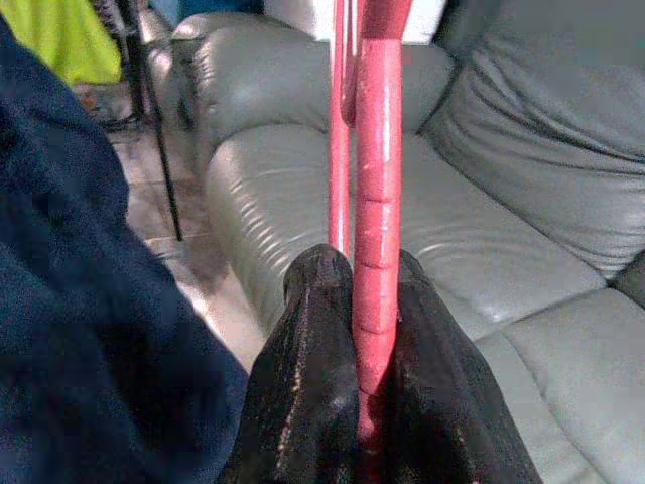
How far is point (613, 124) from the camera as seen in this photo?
2.185 feet

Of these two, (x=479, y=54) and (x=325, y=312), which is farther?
(x=479, y=54)

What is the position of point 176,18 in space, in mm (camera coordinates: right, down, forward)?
(-386, -585, 1067)

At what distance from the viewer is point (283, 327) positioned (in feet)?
0.222

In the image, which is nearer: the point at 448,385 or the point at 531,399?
the point at 448,385

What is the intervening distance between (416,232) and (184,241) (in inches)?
28.86

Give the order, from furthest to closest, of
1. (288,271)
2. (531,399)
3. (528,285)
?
(528,285) → (531,399) → (288,271)

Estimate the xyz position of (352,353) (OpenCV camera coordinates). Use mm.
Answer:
(4, 17, 62)

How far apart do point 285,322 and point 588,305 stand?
27.37 inches

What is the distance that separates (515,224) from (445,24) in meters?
0.545

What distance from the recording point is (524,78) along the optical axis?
75.9 centimetres

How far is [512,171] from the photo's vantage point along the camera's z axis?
2.525 ft

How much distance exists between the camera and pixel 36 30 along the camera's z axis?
495 mm

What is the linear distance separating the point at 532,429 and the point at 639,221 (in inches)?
17.33

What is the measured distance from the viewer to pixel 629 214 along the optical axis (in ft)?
2.188

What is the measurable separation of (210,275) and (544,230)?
785 millimetres

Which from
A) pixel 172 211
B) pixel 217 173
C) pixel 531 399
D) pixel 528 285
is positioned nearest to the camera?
pixel 531 399

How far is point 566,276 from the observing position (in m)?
0.657

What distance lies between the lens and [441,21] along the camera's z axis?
977 millimetres

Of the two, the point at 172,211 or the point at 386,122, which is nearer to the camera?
the point at 386,122

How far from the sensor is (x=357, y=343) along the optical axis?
0.065m

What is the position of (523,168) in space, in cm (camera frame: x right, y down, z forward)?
(37.4, -13.2, 75.6)

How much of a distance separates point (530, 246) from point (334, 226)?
66.4 cm
